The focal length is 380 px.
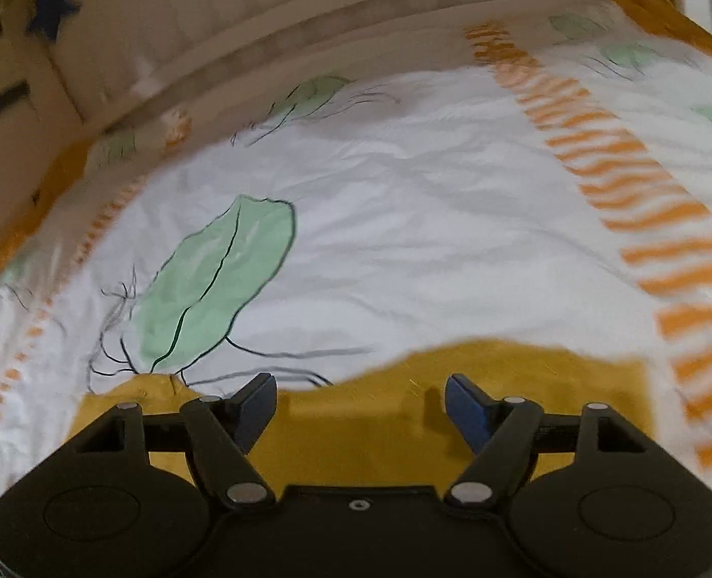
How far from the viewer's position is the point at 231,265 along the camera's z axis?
37.2 cm

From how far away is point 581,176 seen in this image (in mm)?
271

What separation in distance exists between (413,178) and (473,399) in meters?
0.28

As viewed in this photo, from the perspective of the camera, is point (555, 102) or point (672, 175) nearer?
point (672, 175)

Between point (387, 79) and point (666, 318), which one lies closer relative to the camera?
point (666, 318)

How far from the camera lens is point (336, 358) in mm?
234

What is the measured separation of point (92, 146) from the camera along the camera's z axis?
0.95m

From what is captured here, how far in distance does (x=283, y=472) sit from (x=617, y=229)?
0.859 ft

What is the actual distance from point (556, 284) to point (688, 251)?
0.11 m

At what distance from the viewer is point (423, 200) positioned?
0.32 m

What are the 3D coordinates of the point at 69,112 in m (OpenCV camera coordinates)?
(-1.013, -0.626, 0.955)

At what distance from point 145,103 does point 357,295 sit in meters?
1.12

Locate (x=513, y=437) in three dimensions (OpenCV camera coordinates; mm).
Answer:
(34, 32, 74)

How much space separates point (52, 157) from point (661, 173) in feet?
4.82

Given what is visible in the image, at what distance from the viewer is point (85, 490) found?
47 mm

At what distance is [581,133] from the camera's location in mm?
312

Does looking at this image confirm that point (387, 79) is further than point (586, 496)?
Yes

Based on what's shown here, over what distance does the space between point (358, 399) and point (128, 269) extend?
43.4 centimetres

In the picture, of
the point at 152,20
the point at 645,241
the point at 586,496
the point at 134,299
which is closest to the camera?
the point at 586,496

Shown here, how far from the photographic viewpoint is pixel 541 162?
0.991 ft

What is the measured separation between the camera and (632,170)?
252 millimetres

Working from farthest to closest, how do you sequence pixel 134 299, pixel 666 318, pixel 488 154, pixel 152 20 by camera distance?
1. pixel 152 20
2. pixel 134 299
3. pixel 488 154
4. pixel 666 318

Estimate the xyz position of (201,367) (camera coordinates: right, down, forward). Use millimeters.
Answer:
(-123, 62, 282)
